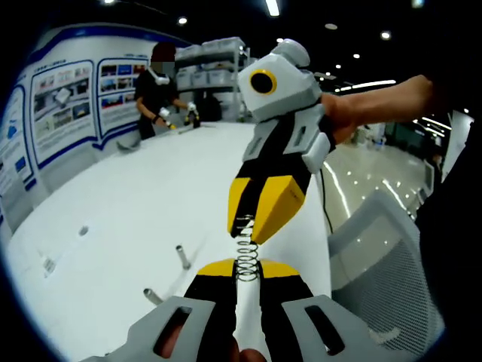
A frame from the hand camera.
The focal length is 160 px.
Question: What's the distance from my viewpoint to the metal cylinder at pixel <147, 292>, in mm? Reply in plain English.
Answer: It's 147 mm away.

